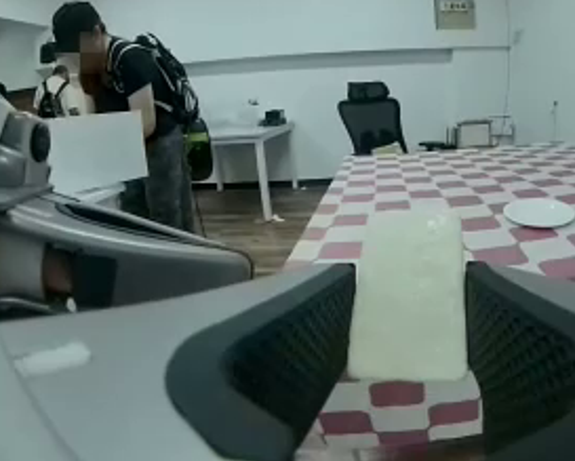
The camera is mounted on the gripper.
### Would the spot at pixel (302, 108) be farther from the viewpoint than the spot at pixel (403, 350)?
Yes

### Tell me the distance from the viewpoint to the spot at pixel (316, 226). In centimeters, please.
69.8

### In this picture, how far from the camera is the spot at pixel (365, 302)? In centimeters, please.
11.0

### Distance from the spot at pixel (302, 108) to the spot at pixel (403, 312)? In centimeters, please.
336.6

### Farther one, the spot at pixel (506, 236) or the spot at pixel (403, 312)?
spot at pixel (506, 236)

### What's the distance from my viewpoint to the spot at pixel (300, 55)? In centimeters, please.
299.7

